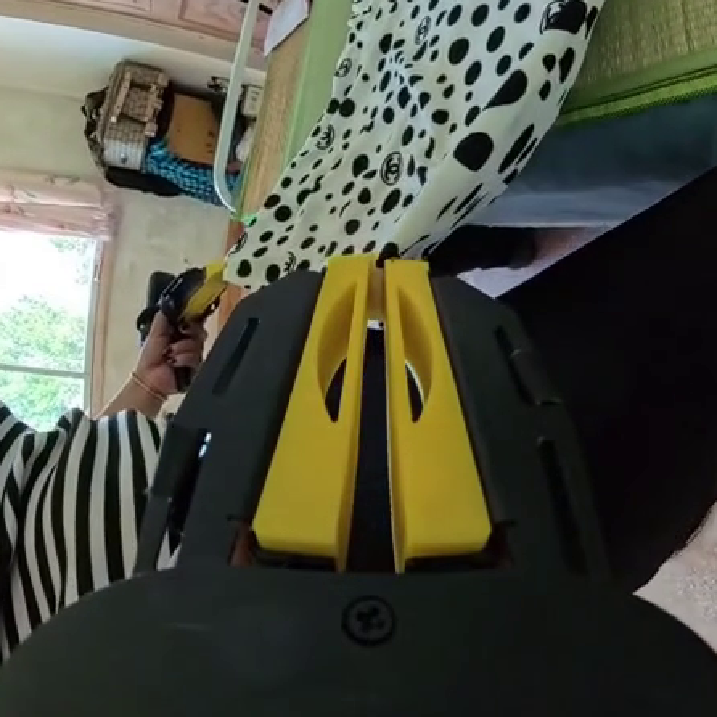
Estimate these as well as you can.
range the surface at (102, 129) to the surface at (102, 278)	39.2 in
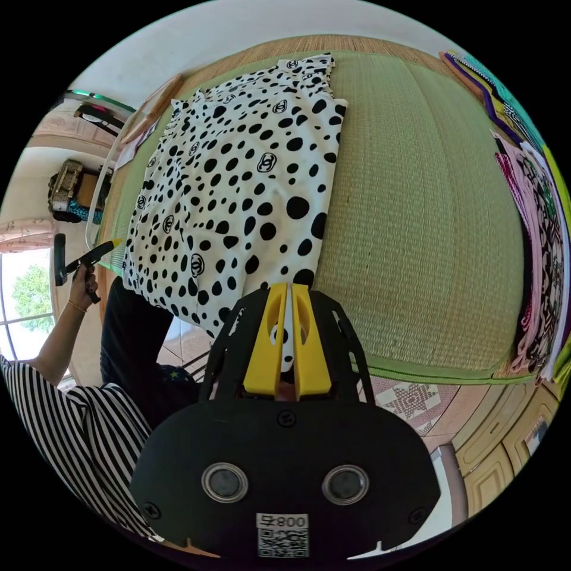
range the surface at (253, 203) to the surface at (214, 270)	3.9 in
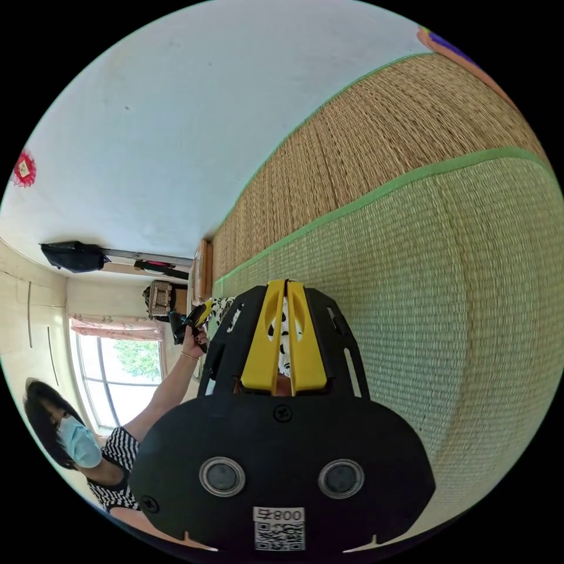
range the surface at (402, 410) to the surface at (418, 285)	4.5 in
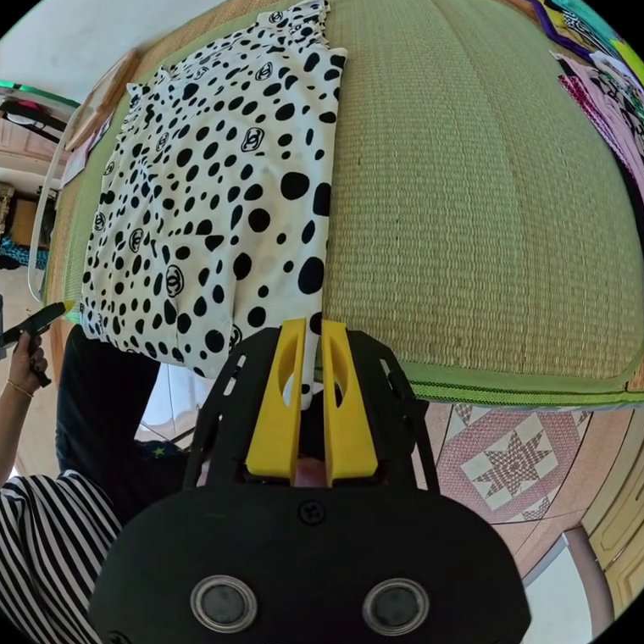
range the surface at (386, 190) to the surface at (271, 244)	4.1 in
